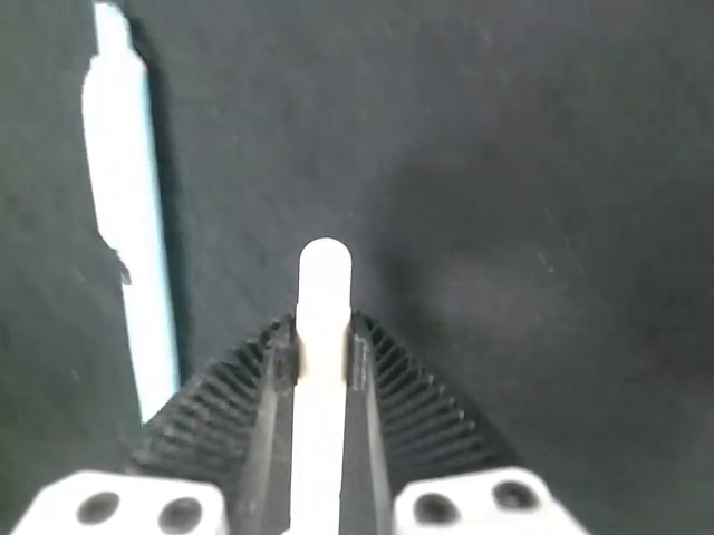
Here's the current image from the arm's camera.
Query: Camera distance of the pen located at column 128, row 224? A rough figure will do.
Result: Approx. 5 in
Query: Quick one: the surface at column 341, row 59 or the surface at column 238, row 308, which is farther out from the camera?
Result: The surface at column 238, row 308
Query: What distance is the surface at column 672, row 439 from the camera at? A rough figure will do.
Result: Approx. 7 in
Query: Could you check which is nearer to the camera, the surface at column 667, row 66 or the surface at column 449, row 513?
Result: The surface at column 449, row 513
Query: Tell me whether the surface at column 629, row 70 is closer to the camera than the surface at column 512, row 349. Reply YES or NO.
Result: YES
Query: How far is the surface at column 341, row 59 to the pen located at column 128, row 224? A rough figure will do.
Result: Approx. 3 in
